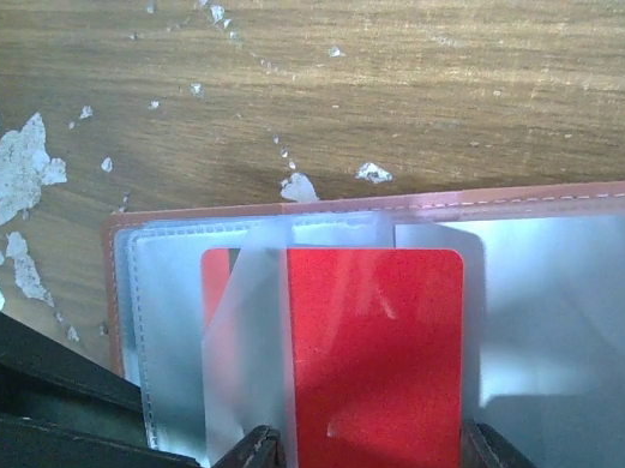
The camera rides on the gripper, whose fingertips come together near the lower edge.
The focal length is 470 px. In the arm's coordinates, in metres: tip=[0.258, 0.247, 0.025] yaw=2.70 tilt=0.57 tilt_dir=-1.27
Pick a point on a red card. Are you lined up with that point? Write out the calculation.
Red card: pixel (374, 312)
Spot straight below the gripper: (372, 451)
Gap right in the picture ~ 0.001 m
Gap up in the picture ~ 0.029 m
Picture right, in the arm's axes = (cos(yaw), sin(yaw)) = (cos(2.70), sin(2.70)) = (-0.904, 0.427)
Picture up, in the arm's axes = (-sin(yaw), cos(yaw)) = (-0.427, -0.904)
Move = gap right * picture right + gap up * picture up = 0.001 * (-0.904, 0.427) + 0.029 * (-0.427, -0.904) = (-0.013, -0.026) m
Target = tip + move = (0.258, 0.247) + (-0.013, -0.026) = (0.245, 0.221) m
Length of the move = sqrt((-0.013)**2 + (-0.026)**2) = 0.029 m
Lined up (within 0.02 m)? 0.029 >= 0.02, so no
